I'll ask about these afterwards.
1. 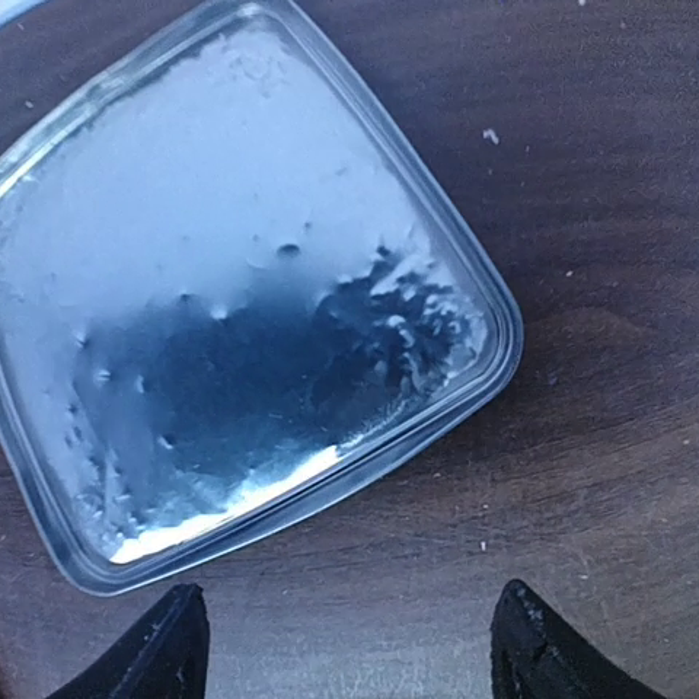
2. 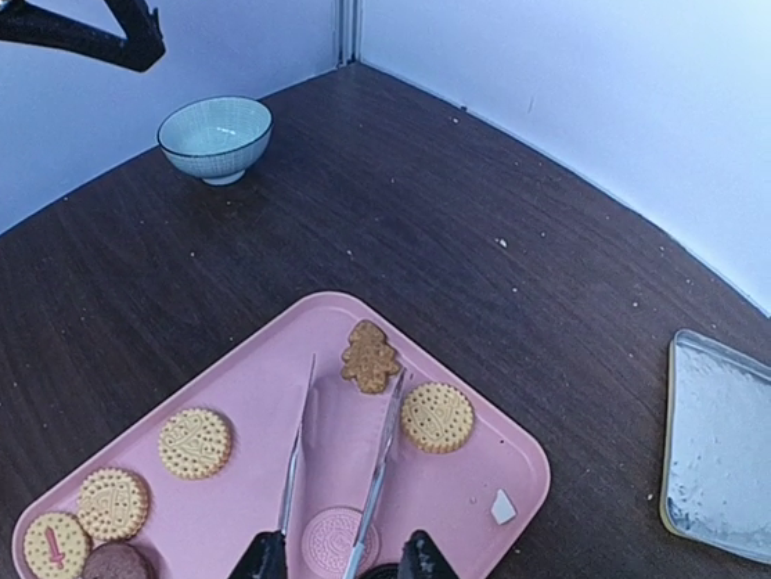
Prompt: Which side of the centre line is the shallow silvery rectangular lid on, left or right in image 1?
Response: Left

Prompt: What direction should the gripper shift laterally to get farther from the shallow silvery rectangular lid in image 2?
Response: Left

